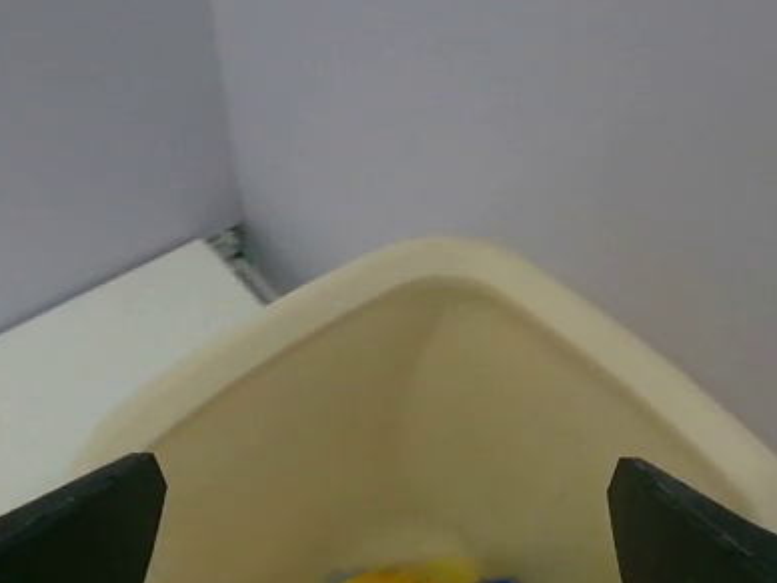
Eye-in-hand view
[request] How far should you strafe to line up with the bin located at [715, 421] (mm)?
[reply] 114 millimetres right.
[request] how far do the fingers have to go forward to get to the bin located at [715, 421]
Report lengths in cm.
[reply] 8.7 centimetres.
